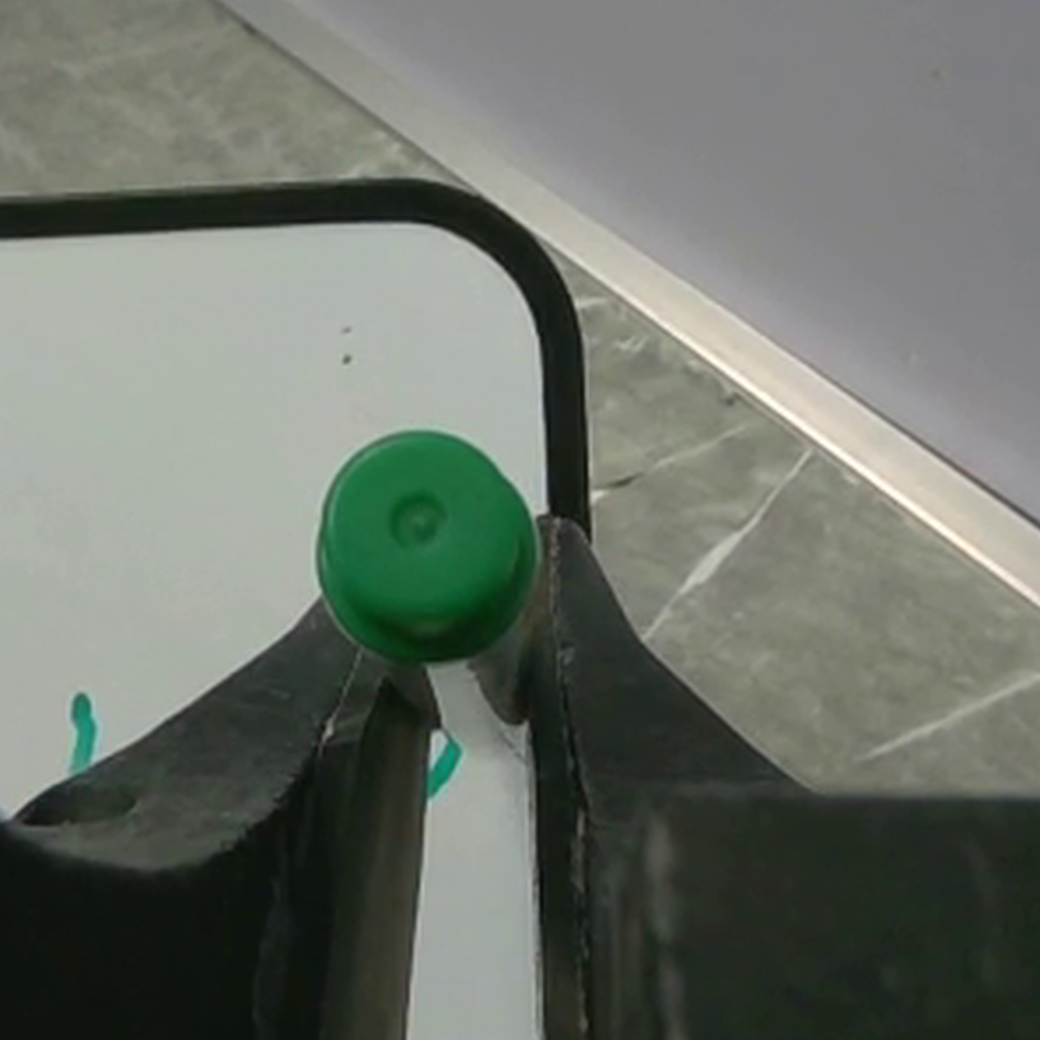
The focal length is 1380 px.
Any idea how wide the green-ended marker at (x=421, y=530) is (inches)? Format: JSON
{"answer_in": 0.6}

Estimate how far from the lens the green-ended marker at (x=421, y=530) is. Report lengths in inches. Format: JSON
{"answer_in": 3.6}

